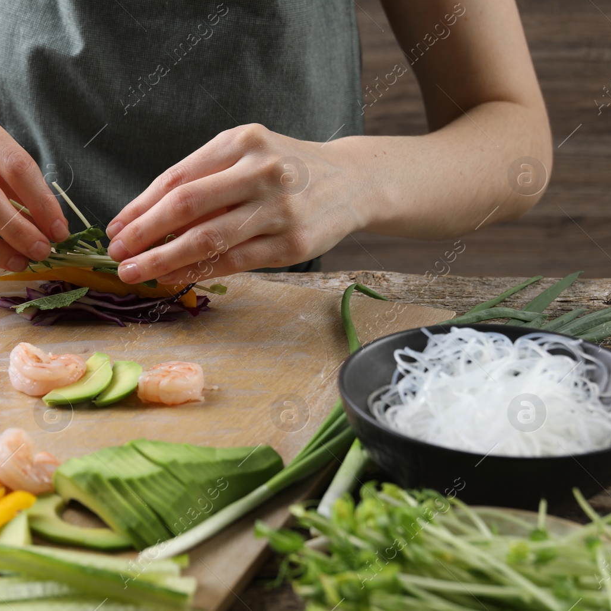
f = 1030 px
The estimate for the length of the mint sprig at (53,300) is 5.0cm.
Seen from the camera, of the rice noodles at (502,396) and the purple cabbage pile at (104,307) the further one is the purple cabbage pile.
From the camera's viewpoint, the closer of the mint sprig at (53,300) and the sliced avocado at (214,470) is the sliced avocado.
